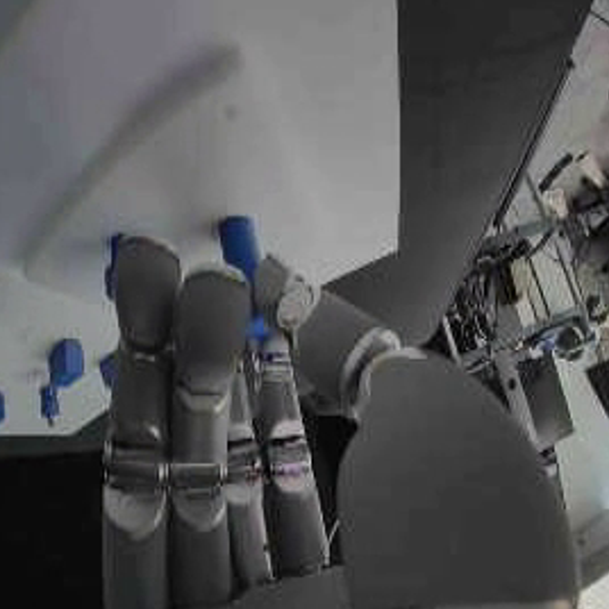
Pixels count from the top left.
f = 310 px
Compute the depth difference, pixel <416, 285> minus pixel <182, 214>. About 18.7cm
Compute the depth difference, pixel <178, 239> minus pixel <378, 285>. About -14.9cm
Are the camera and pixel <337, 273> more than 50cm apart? No
